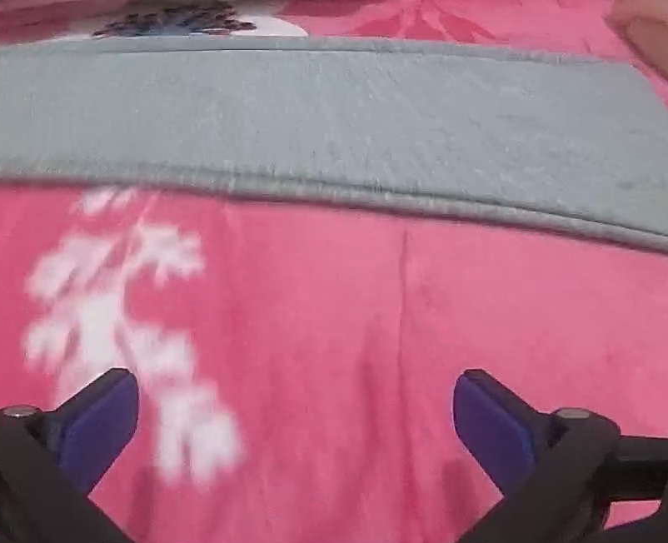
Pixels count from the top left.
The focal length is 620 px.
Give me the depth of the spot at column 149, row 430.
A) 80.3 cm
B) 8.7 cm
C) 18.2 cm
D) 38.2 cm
C
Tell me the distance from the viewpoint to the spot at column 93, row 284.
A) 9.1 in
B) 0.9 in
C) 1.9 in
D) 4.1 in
A
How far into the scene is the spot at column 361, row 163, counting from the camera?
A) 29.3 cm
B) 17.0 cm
A
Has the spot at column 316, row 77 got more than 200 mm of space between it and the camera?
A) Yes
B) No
A
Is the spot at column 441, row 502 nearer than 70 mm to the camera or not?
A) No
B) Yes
A
